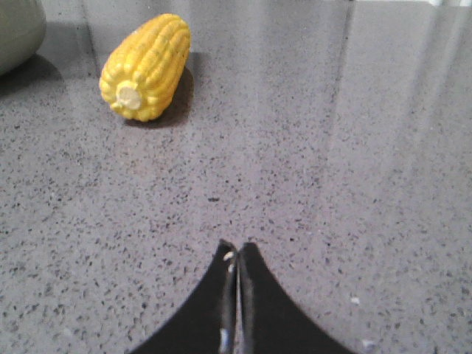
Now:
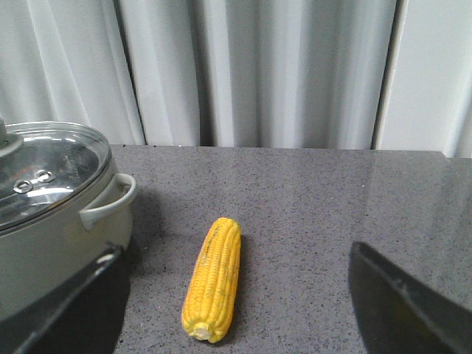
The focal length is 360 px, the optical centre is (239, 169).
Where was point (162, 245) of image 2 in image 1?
[89, 59]
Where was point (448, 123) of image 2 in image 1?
out of view
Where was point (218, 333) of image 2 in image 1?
[152, 101]
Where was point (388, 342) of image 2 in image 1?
on the gripper
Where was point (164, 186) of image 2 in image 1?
[98, 21]
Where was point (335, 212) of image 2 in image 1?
[309, 37]
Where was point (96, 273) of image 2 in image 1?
on the gripper
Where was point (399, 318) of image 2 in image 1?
on the gripper
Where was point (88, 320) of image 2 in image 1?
on the gripper
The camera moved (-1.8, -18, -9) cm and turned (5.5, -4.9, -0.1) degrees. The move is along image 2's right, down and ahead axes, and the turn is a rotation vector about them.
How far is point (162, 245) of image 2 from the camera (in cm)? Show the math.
Same point in image 1: (89, 59)
Lens distortion: small
Without the rotation = (89, 59) rotated by (-5.5, 4.9, 0.1) degrees = (127, 98)
Parallax in y = 98 − 245 = -147 px
Pixels from centre = 98 − 169 = -71 px
Depth = (focal length × move down − pixels from centre × move ahead) ÷ parallax = (360 × (-18) − (-71) × (-9)) ÷ (-147) = (-6480 − 639) ÷ (-147) = -7119 ÷ (-147) = 48.4 cm
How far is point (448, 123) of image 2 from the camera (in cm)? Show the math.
Same point in image 1: out of view, so can't triangulate
Depth by eye ≈ 64.0 cm
